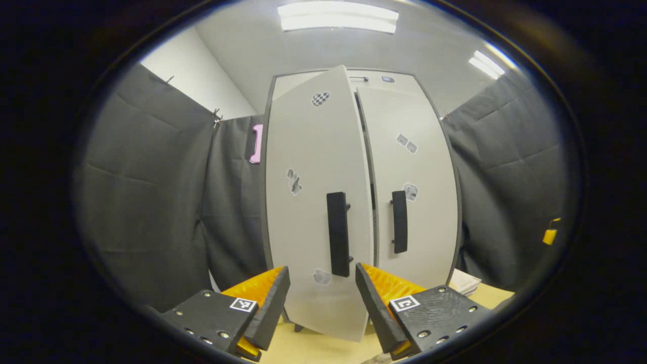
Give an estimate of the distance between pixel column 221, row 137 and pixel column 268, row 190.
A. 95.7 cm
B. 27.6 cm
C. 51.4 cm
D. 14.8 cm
A.
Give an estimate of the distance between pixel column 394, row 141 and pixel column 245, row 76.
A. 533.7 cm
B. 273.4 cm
B.
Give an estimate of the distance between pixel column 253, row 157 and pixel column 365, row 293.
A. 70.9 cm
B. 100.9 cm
B.
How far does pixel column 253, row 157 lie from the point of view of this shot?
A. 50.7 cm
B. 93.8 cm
B.
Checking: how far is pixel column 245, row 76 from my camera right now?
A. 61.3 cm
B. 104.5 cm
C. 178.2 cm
C.
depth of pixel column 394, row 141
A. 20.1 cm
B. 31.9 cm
B.
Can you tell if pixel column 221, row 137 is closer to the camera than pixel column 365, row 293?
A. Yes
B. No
B.
